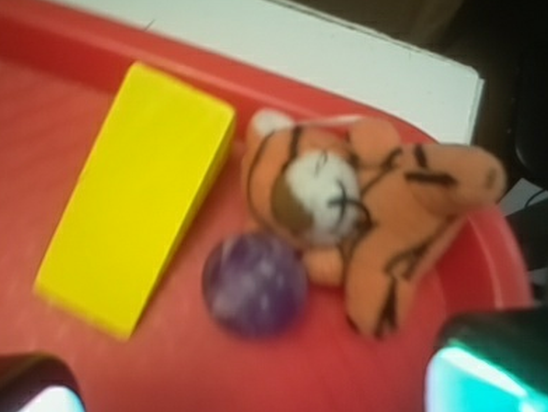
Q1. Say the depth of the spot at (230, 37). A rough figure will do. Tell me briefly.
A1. The distance from the camera to the spot at (230, 37) is 157 millimetres.

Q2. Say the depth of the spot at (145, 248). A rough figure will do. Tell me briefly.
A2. The distance from the camera to the spot at (145, 248) is 122 millimetres.

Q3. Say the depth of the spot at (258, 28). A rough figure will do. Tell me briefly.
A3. The distance from the camera to the spot at (258, 28) is 159 millimetres.

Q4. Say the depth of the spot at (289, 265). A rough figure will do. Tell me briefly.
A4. The distance from the camera to the spot at (289, 265) is 114 millimetres.

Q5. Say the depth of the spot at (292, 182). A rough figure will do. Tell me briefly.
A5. The distance from the camera to the spot at (292, 182) is 113 millimetres.

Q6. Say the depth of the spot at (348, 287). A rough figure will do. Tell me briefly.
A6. The distance from the camera to the spot at (348, 287) is 119 millimetres.

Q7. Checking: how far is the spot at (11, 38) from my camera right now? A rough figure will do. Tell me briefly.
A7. Measured from the camera, the spot at (11, 38) is 139 millimetres away.

